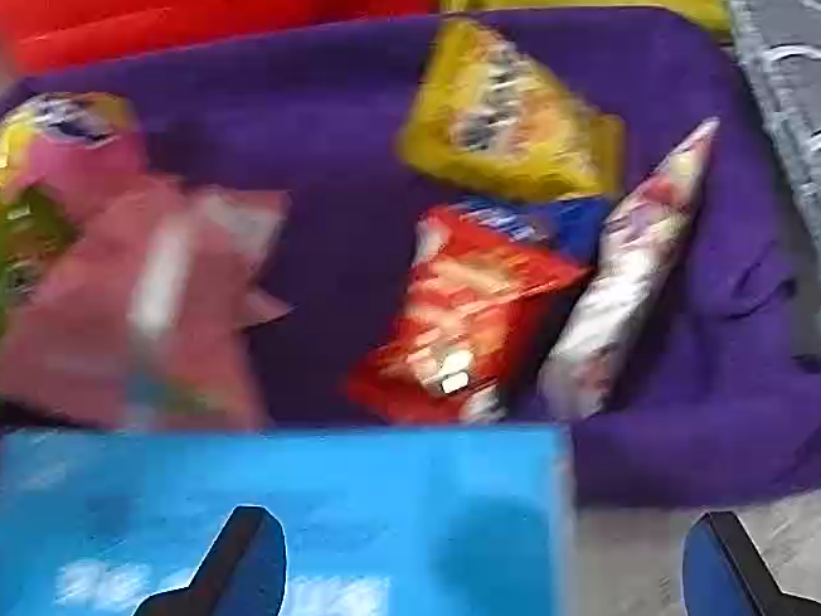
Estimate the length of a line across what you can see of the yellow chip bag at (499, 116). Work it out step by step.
Real size ≈ 7.9 cm
Edge pixels: (419, 86), (618, 161)
Size in the image = √((618 − 419)² + (161 − 86)²) = 213 px
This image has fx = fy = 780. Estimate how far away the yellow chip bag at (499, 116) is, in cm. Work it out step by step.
Depth = focal length × real size / size in the image = 780 × 7.9 / 213 = 28.9 cm
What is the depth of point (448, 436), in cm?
17.4
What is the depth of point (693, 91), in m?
0.279
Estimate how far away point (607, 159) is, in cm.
28.6
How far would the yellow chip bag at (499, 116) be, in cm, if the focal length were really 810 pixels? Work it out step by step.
Depth = focal length × real size / size in the image = 810 × 7.9 / 213 = 30.0 cm
